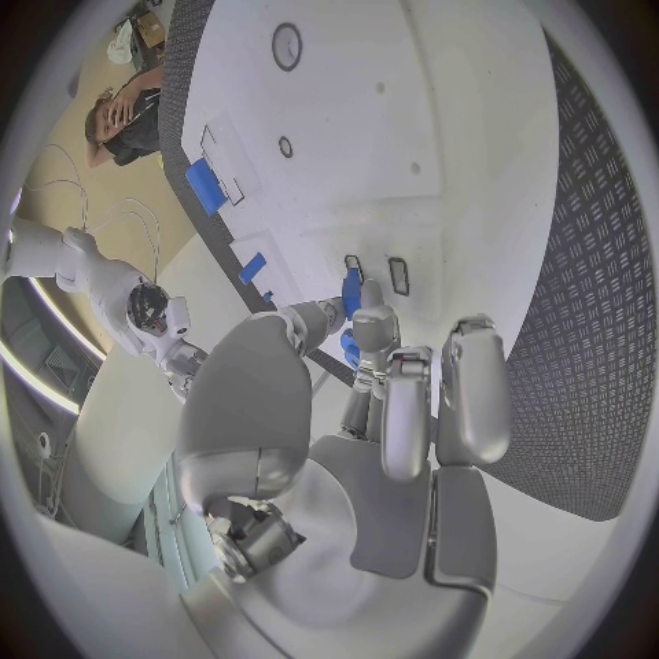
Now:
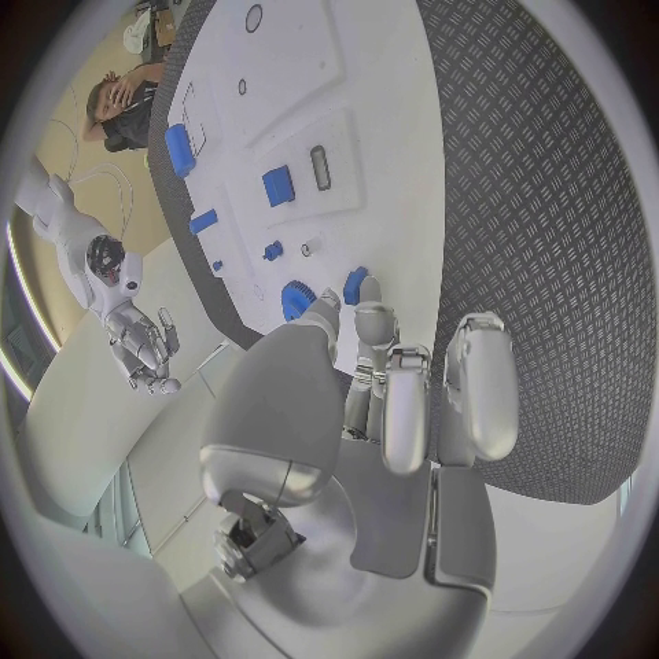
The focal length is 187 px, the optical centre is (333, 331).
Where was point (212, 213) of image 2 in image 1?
[258, 257]
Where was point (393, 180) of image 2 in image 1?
[473, 312]
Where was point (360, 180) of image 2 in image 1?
[441, 301]
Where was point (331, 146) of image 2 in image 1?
[415, 265]
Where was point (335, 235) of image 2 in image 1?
[406, 322]
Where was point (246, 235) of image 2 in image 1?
[301, 282]
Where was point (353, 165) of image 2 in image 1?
[437, 290]
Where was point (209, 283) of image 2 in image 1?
[252, 291]
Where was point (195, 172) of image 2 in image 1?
[229, 206]
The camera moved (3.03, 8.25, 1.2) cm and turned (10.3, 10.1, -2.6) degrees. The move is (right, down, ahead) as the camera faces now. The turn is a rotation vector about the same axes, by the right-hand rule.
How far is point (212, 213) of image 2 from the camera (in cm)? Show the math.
In image 1: (258, 257)
Lens distortion: too large to triangulate
Estimated depth ≈ 19.4 cm
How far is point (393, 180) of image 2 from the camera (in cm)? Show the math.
In image 1: (473, 312)
Lens distortion: too large to triangulate
Estimated depth ≈ 9.3 cm
